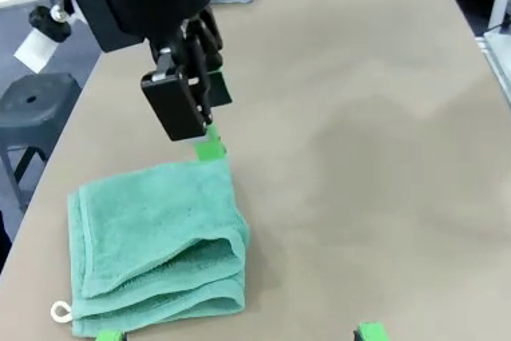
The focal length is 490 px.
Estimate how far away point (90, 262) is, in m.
0.450
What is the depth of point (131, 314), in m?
0.422
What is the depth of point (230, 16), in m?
0.757
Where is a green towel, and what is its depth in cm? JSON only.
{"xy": [157, 233], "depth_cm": 47.2}
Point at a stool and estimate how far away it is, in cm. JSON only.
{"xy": [30, 118], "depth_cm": 138.2}
